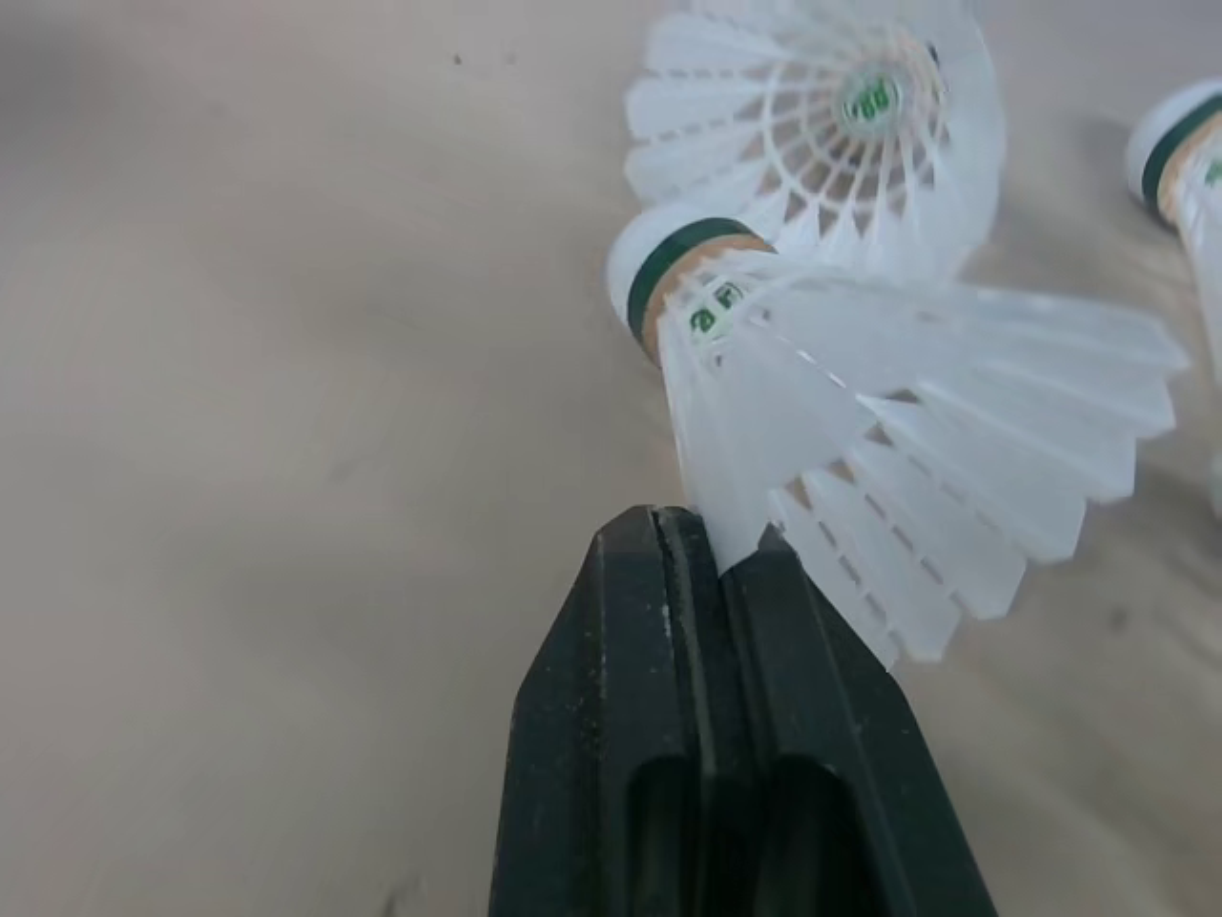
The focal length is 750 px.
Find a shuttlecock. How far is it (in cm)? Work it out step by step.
Position in the image: (837, 125)
Edge pixels: (636, 139), (1003, 139)
Span in the image = 1003 - 636 = 367 px
Physical span ≈ 7.7 cm
Distance from the camera = focal length × physical span / span in the image = 750 × 7.7 / 367 = 15.7 cm
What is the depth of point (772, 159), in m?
0.16
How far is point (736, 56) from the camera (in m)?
0.17
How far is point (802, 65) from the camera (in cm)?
16.1
